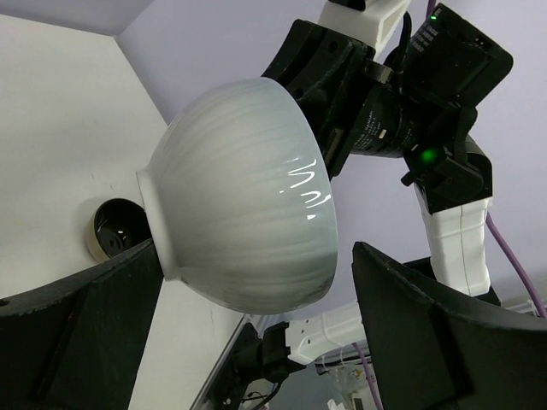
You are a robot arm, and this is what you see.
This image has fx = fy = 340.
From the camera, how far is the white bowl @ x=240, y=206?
12 cm
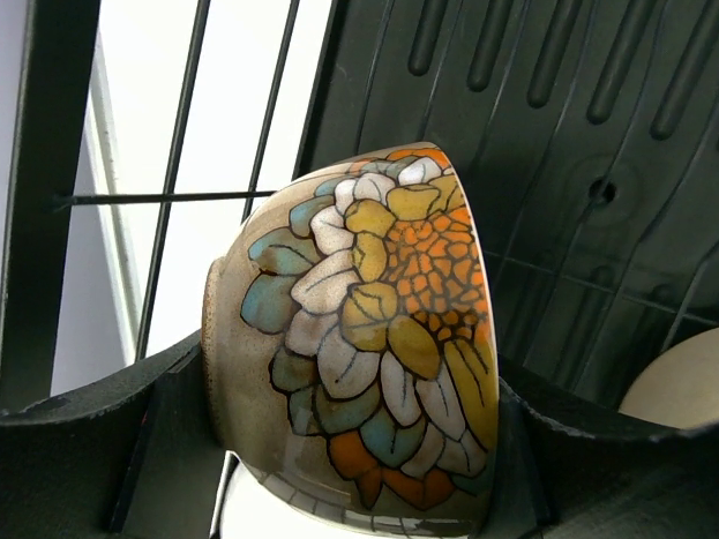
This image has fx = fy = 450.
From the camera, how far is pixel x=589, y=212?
22 cm
